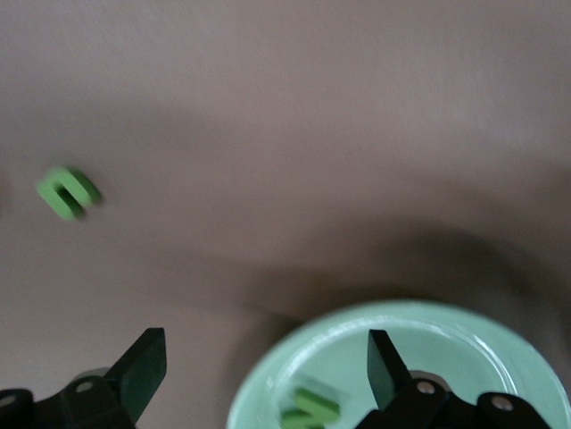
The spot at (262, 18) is 0 millimeters above the table.
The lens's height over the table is 189 millimeters.
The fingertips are 46 millimeters off the table.
